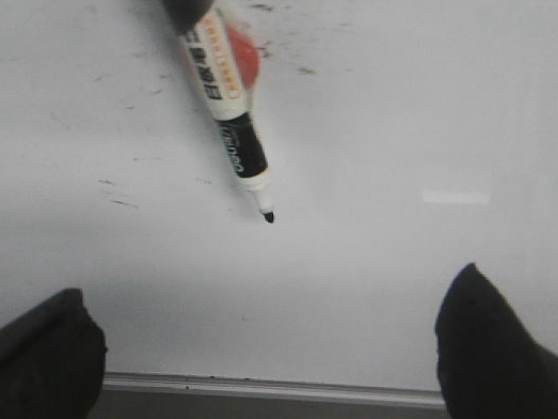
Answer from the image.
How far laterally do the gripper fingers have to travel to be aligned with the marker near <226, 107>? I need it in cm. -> left 1.5
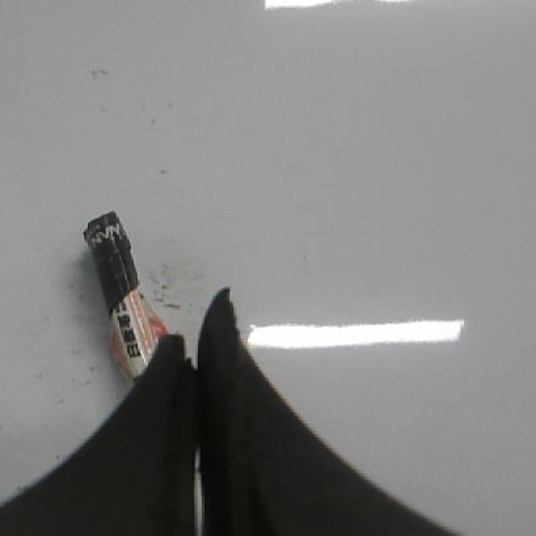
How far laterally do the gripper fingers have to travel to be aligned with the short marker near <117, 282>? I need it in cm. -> left 3.9
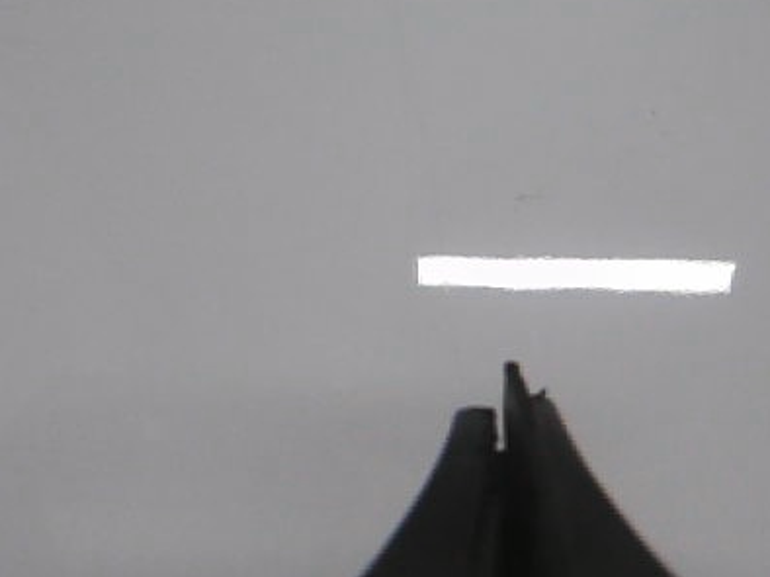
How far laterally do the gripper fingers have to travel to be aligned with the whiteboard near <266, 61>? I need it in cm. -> left 8.2
